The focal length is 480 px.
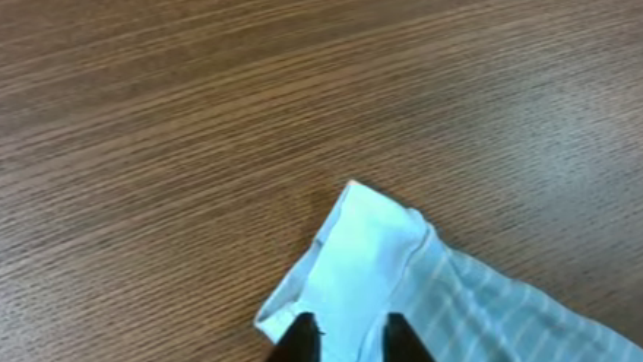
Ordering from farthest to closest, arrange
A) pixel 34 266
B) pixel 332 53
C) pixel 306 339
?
1. pixel 332 53
2. pixel 34 266
3. pixel 306 339

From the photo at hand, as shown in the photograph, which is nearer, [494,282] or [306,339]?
[306,339]

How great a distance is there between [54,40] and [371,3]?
12.5 centimetres

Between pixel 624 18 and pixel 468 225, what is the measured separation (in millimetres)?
136

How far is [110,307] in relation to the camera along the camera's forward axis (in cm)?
17.5

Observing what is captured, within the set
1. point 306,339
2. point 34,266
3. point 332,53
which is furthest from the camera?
point 332,53

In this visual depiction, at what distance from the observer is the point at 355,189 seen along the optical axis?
0.620 feet

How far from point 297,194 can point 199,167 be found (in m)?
0.04

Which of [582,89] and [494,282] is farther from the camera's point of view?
[582,89]

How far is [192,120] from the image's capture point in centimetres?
18.6

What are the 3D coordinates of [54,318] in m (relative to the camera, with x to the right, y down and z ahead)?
(-0.092, 0.048, 0.172)

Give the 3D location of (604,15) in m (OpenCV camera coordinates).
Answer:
(0.139, -0.082, 0.221)

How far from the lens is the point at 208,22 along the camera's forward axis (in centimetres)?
19.0

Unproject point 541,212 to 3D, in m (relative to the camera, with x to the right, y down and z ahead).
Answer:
(0.098, 0.014, 0.206)

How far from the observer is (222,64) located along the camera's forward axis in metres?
0.19

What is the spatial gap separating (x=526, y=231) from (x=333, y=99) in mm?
102

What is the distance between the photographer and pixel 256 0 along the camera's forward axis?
194mm

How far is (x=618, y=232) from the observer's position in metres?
0.21

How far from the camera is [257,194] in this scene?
0.614 ft

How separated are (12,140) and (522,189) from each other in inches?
7.95

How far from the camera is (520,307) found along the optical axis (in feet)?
0.63

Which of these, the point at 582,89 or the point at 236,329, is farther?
the point at 582,89
